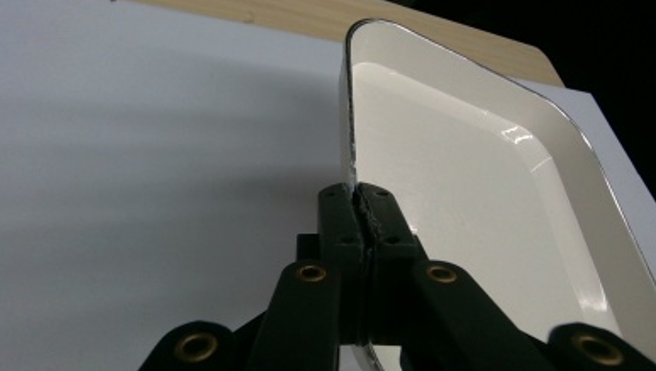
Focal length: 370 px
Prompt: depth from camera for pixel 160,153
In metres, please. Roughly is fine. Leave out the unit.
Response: 0.18

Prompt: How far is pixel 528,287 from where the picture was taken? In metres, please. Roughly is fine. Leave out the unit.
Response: 0.16

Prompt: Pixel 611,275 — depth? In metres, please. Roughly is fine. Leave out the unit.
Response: 0.17

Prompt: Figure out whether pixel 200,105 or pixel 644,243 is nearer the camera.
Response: pixel 200,105

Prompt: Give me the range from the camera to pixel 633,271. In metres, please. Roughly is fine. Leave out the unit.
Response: 0.17

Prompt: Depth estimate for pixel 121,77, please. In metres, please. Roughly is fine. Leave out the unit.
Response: 0.18

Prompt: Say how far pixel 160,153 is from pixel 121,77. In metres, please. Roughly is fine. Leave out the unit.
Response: 0.05

